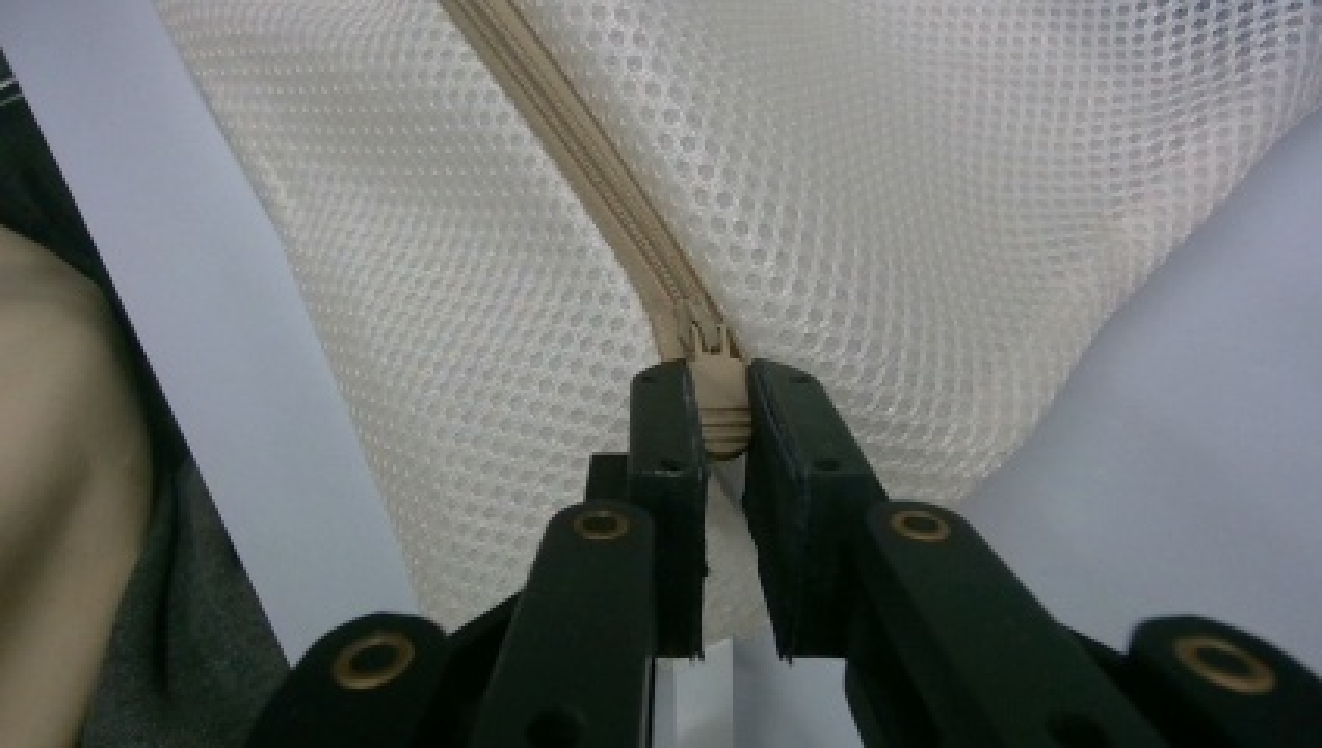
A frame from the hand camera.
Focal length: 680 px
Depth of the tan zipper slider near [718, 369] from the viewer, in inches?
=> 3.7 inches.
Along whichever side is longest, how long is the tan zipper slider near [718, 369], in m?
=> 0.022 meters.
